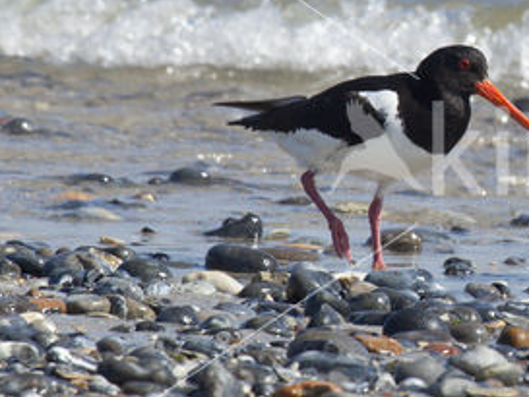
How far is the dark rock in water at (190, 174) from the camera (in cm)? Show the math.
Opposite edges: (168, 175), (213, 175)
Real span ≈ 25.5 cm
Span in pixels = 213 − 168 = 45 px
Focal length ≈ 2960 px
Distance = focal length × real span / span in pixels = 2960 × 25.5 / 45 = 1677.3 cm
